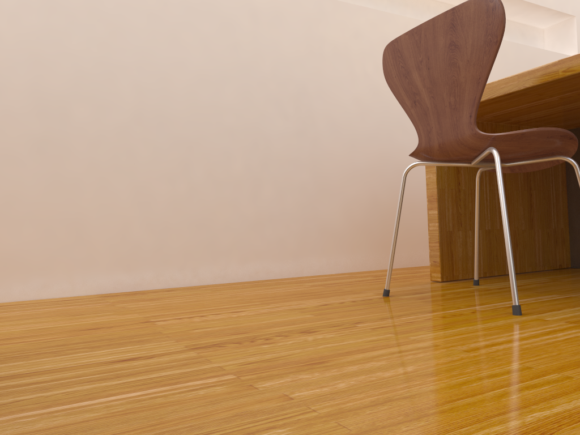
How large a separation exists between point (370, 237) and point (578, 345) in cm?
152

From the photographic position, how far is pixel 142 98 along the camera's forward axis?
1.79m

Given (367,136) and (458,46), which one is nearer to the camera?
(458,46)

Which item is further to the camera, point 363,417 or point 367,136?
point 367,136

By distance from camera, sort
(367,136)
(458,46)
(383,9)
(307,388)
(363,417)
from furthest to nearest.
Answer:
(383,9) > (367,136) > (458,46) > (307,388) > (363,417)

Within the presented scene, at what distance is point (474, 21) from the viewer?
111 cm

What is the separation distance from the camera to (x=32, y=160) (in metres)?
1.61

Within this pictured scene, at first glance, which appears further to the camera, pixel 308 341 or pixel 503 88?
pixel 503 88

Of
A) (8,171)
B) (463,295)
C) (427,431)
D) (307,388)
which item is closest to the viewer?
(427,431)

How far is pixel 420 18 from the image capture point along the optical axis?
2.78m

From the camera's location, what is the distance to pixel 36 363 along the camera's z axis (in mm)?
766

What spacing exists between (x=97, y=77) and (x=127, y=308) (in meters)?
0.85

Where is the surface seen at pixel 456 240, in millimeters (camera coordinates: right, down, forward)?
(570, 78, 1715)

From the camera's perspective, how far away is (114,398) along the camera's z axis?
0.58 m

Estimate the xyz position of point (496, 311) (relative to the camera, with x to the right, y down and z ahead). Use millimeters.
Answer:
(444, 202, 1081)

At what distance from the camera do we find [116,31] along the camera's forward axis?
5.76ft

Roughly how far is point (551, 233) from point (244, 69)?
1.37 meters

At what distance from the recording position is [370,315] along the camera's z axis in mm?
1080

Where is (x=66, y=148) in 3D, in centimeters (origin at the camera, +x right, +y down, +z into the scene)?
(-74, -23, 166)

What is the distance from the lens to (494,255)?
5.92 feet

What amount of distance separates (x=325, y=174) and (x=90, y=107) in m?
0.96

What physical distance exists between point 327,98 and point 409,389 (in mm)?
1756

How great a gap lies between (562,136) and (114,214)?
53.9 inches
